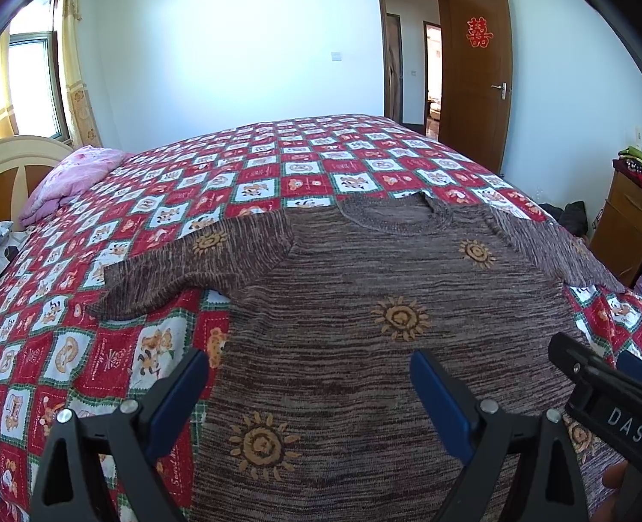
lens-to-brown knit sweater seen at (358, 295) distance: 263 mm.
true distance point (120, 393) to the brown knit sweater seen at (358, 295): 265 mm.
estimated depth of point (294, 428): 164 mm.
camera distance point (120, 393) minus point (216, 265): -131 mm.
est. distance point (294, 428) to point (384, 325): 122 mm.
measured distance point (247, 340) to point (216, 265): 124 mm.
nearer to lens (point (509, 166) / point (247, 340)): Point (247, 340).
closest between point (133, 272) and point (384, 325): Point (384, 325).
